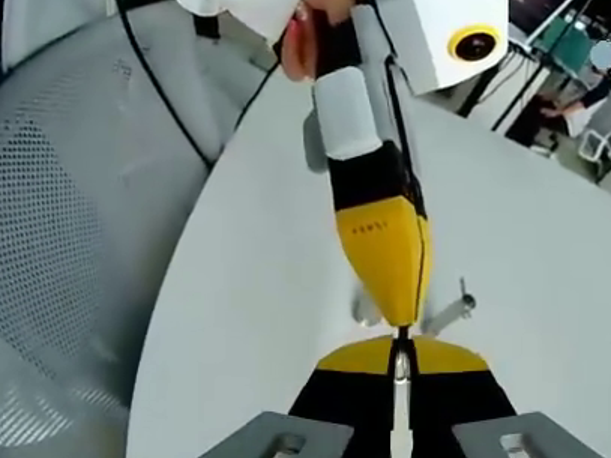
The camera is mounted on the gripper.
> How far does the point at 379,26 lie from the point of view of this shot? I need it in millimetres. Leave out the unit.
119
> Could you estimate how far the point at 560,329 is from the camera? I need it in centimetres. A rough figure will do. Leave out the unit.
28
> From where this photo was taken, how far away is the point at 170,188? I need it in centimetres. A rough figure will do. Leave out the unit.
28
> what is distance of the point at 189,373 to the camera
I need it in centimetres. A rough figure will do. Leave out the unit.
20
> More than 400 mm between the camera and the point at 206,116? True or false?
False
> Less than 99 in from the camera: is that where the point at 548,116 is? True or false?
True
